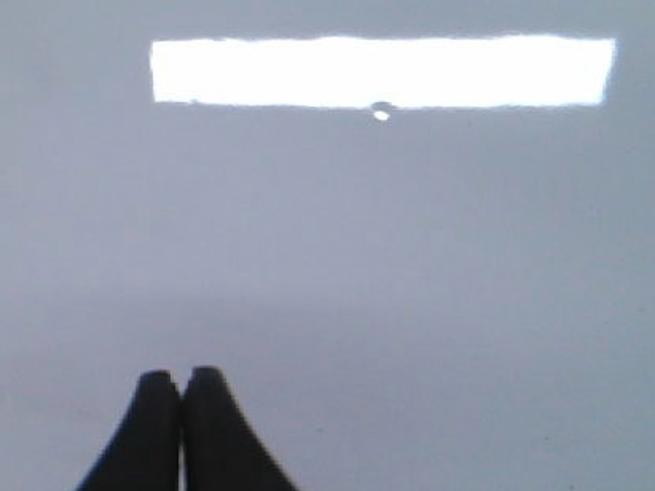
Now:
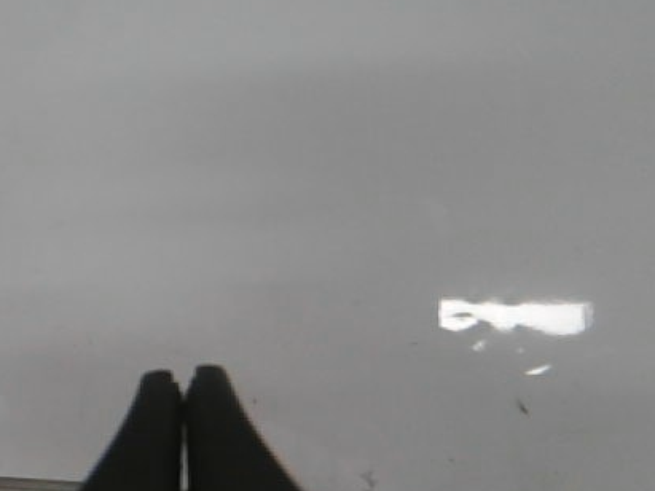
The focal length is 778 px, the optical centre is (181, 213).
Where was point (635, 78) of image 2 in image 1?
[535, 213]
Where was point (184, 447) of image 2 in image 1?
on the gripper
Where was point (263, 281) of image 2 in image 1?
[187, 354]
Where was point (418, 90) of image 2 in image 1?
[349, 197]
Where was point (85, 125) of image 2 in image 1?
[40, 187]
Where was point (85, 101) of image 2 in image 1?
[44, 165]
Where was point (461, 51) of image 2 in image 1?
[389, 170]
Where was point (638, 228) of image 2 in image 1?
[535, 345]
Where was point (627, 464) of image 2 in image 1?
out of view
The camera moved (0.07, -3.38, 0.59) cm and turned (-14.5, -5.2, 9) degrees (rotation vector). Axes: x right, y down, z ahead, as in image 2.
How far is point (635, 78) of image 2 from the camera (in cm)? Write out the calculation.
Same point in image 1: (535, 213)
Lens distortion: small
With the camera's turn undone = (535, 213) rotated by (14.5, 5.2, -9) degrees = (621, -60)
Shift in y = -60 - 78 = -138 px
Pixels from centre = -60 - 213 = -273 px
Depth = (focal length × move down - pixels from centre × move ahead) / shift = (778 × (-3.38) - (-273) × 0.59) / (-138) = (-2629.64 - (-161.07)) / (-138) = -2468.57 / (-138) = 17.9 cm
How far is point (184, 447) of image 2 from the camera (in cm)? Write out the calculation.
Same point in image 1: it moves with the camera, so can't triangulate
Depth by eye ≈ 9.1 cm
